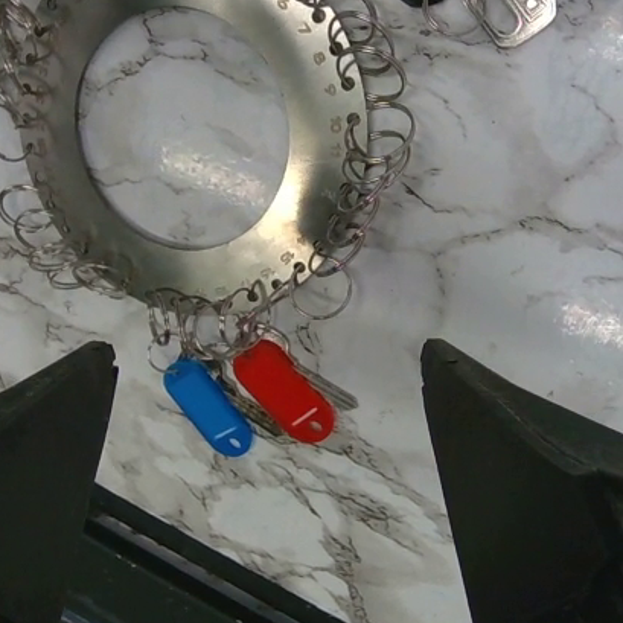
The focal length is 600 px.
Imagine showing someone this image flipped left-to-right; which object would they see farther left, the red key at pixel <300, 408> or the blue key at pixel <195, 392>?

the red key

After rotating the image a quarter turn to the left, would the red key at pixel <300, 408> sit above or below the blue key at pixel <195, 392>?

above

